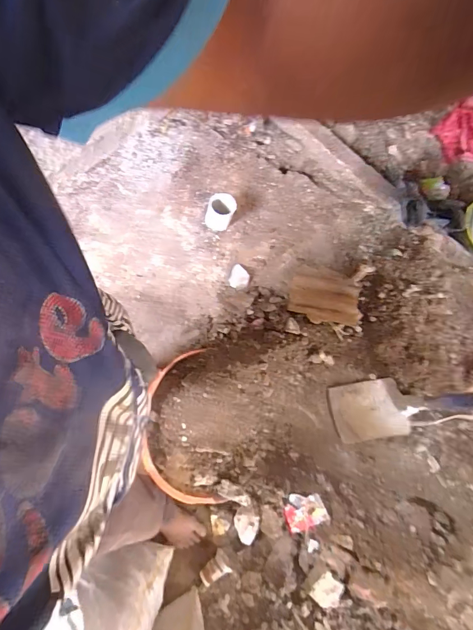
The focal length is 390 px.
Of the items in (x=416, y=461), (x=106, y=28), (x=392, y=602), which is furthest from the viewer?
(x=416, y=461)

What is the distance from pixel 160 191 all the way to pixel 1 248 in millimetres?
1311

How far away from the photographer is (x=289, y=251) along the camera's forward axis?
4.740 feet

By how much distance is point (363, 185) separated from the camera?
1.40 m

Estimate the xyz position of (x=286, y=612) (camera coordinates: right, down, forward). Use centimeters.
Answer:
(11.8, 79.1, 117.2)

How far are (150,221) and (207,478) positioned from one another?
2.893 feet

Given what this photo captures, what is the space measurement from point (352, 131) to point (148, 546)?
1.51m

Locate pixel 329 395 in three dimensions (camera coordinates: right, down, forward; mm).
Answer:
(284, 249, 1350)

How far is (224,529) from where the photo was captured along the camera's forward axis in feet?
4.06

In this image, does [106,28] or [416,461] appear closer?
[106,28]

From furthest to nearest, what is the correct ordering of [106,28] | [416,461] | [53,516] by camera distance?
1. [416,461]
2. [53,516]
3. [106,28]

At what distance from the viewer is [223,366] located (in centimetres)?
123.4

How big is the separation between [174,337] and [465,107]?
1.33m

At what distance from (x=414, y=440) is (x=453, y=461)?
0.341 ft

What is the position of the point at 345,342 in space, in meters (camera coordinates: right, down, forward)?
(0.343, 0.075, 1.352)

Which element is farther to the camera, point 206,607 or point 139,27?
point 206,607

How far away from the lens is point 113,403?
1.023ft

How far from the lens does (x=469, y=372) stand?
1304mm

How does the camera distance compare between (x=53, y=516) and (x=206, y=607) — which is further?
(x=206, y=607)

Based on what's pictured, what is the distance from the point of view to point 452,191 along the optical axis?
1.55 meters

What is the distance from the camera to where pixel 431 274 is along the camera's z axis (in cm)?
135.8

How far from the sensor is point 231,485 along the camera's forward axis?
118.5 centimetres

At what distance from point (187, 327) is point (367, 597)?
86.0 centimetres
